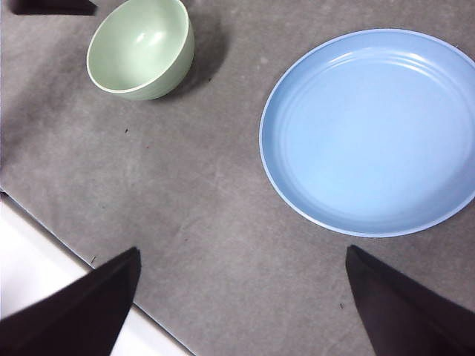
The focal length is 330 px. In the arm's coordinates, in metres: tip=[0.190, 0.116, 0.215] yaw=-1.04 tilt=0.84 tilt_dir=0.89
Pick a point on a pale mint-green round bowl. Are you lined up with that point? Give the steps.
Pale mint-green round bowl: pixel (141, 51)
Going straight down, the gripper lands at: (322, 293)
Error right in the picture ≈ -0.203 m
Error up in the picture ≈ 0.301 m
Picture right, in the arm's axes = (cos(yaw), sin(yaw)) = (cos(-1.04), sin(-1.04)) = (0.506, -0.862)
Picture up, in the arm's axes = (-sin(yaw), cos(yaw)) = (0.862, 0.506)
Move = error right × picture right + error up × picture up = -0.203 × (0.506, -0.862) + 0.301 × (0.862, 0.506) = (0.157, 0.327) m
Goal = tip + move = (0.190, 0.116) + (0.157, 0.327) = (0.347, 0.443) m
Distance to move = √(0.157² + 0.327²) = 0.363 m
Lined up (within 0.02 m)? 0.363 ≥ 0.02, so no
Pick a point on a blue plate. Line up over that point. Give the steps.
Blue plate: pixel (367, 141)
Going straight down, the gripper lands at: (322, 293)
Error right in the picture ≈ 0.054 m
Error up in the picture ≈ 0.133 m
Picture right, in the arm's axes = (cos(yaw), sin(yaw)) = (cos(-1.04), sin(-1.04)) = (0.506, -0.862)
Picture up, in the arm's axes = (-sin(yaw), cos(yaw)) = (0.862, 0.506)
Move = error right × picture right + error up × picture up = 0.054 × (0.506, -0.862) + 0.133 × (0.862, 0.506) = (0.142, 0.021) m
Goal = tip + move = (0.190, 0.116) + (0.142, 0.021) = (0.332, 0.137) m
Distance to move = √(0.142² + 0.021²) = 0.144 m
Lined up before the move (within 0.02 m)? 0.144 ≥ 0.02, so no
